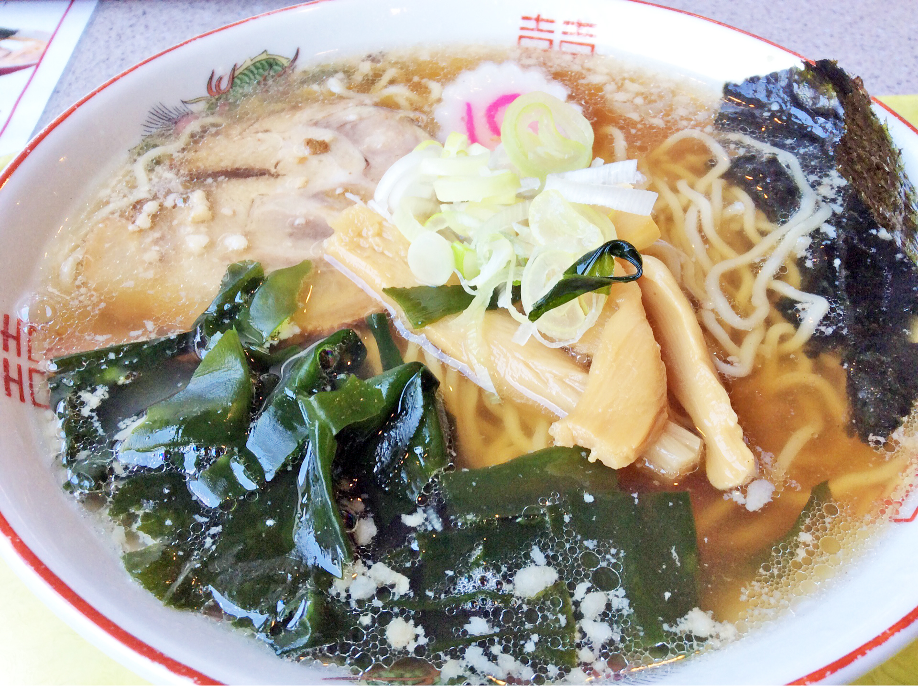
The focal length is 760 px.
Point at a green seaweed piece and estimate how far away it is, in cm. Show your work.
Pixel: (587, 519)
Endpoints: (442, 486), (698, 563)
Size in the image = √((698 - 442)² + (563 - 486)²) = 267 px
Actual size ≈ 5.2 cm
Distance = focal length × actual size / size in the image = 760 × 5.2 / 267 = 14.8 cm
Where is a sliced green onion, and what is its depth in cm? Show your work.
Pixel: (604, 195)
Endpoints: (545, 184), (653, 205)
Size in the image = √((653 - 545)² + (205 - 184)²) = 110 px
Actual size ≈ 2.4 cm
Distance = focal length × actual size / size in the image = 760 × 2.4 / 110 = 16.6 cm
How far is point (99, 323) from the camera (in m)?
0.177
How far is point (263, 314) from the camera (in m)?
0.171
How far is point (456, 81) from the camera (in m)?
0.231
